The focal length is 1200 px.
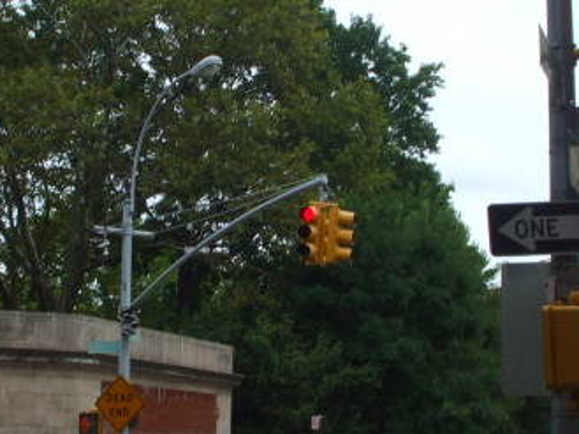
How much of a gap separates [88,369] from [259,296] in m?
14.0

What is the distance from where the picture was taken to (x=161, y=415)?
96.7 feet

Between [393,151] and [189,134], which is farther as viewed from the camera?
[393,151]

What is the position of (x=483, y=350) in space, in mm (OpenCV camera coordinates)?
(6785, 4702, 42649)

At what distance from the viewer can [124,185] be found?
33.3 meters

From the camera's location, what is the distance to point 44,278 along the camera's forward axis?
34.4m

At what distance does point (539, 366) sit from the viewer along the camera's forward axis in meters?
7.32

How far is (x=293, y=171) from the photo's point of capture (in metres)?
32.9

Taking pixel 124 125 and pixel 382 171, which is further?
pixel 382 171

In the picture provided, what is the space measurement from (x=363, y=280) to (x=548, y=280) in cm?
3217

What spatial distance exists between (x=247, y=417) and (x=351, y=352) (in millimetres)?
4080

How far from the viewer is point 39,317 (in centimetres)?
2568

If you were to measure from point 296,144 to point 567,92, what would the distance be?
28261mm

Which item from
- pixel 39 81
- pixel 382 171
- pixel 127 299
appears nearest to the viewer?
pixel 127 299

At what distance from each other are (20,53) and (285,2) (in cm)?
752

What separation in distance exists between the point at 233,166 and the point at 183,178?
4.51 feet

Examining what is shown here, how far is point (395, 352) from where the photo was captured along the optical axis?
1520 inches

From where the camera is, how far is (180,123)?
31933mm

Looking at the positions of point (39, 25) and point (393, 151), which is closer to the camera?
point (39, 25)

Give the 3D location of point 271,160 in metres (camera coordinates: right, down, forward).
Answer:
(-0.48, -1.52, 32.52)

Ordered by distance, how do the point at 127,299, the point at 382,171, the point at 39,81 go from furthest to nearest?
1. the point at 382,171
2. the point at 39,81
3. the point at 127,299

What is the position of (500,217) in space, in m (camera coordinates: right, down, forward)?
(1.31, 0.00, 7.58)

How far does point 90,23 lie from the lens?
3197 centimetres
